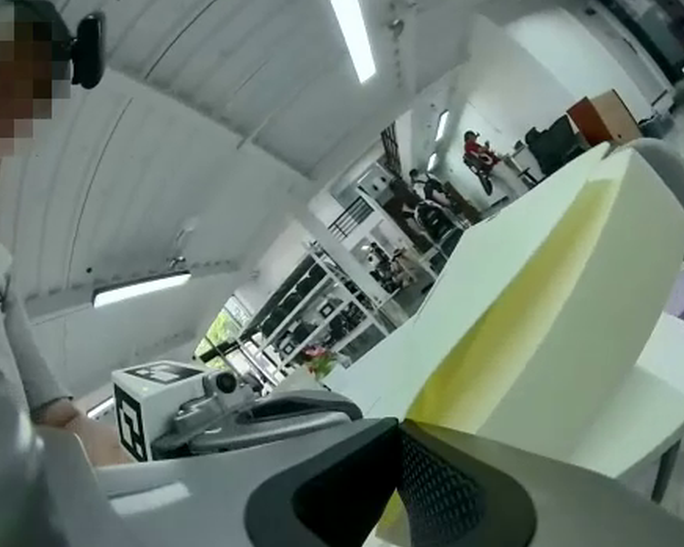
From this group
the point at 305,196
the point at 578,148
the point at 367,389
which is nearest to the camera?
the point at 367,389

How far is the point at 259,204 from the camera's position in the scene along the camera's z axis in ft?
11.69

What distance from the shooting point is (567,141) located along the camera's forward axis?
1795mm

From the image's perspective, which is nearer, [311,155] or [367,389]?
[367,389]

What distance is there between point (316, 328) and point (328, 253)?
3.862 ft

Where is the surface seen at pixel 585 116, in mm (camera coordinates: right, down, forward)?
(2752, -2100, 1661)

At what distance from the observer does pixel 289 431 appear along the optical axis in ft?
0.37

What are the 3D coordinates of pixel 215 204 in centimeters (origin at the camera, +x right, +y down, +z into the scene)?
(-154.7, -84.6, 283.3)

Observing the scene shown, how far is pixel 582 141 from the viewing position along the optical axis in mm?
1730

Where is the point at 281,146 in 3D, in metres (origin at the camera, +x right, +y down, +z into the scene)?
(-0.792, -1.574, 2.877)

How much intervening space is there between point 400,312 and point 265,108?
303.6 cm

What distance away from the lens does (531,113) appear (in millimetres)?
2523

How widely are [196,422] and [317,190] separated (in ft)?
12.79

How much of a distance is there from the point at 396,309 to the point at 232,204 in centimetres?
268.5

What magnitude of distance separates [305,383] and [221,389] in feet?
2.12

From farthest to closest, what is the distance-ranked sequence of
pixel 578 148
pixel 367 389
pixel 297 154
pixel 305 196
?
pixel 305 196 → pixel 297 154 → pixel 578 148 → pixel 367 389

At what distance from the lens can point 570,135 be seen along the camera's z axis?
171.6 centimetres

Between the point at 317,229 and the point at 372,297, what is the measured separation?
137.5 centimetres

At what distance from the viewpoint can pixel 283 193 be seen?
12.333 feet

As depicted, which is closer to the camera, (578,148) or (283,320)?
(578,148)

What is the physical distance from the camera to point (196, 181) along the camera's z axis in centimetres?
232.4

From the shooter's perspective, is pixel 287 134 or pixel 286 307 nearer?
pixel 287 134

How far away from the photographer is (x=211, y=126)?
68.60 inches
